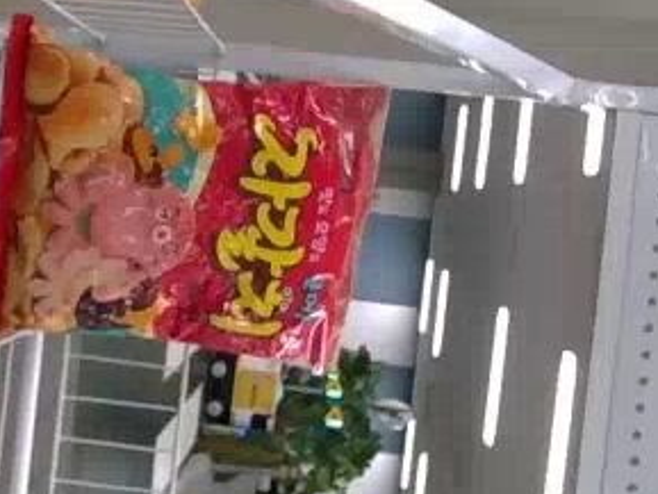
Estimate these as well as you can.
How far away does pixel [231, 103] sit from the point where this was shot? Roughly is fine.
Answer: Somewhere near 48 centimeters.
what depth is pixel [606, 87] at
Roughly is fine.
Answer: It's about 55 centimeters away.
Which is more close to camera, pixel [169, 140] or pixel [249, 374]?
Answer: Pixel [169, 140] is in front.
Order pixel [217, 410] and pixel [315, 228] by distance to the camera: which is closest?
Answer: Pixel [315, 228] sits closer.
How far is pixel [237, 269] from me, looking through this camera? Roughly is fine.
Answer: The depth is 49 centimeters.
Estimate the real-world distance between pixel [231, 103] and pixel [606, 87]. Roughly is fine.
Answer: About 23 centimeters, straight-line.
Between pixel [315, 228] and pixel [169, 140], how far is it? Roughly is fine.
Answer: I get 10 centimeters.
